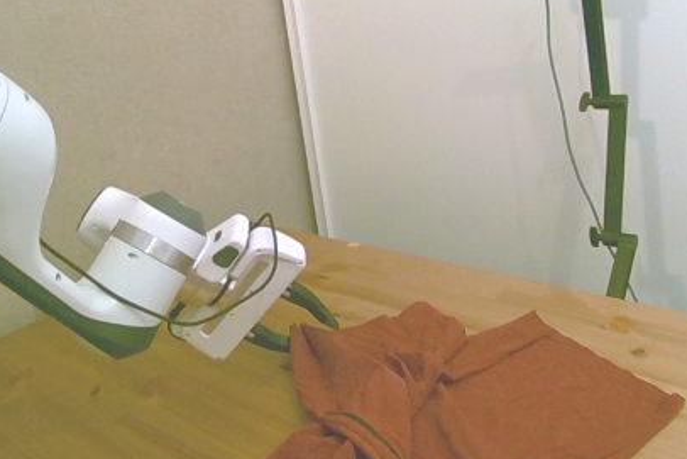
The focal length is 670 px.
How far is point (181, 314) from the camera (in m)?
0.87
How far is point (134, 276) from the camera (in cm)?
69.0
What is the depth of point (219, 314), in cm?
86.0
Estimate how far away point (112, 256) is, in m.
0.70
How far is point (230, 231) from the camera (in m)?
0.82
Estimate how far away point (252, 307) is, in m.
0.85
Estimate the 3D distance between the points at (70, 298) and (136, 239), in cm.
8.9
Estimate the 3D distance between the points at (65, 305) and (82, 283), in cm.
6.1
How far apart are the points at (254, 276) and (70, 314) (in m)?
0.25
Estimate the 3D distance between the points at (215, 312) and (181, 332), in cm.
5.4
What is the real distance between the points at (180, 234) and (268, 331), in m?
0.25
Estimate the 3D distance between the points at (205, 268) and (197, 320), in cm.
9.8
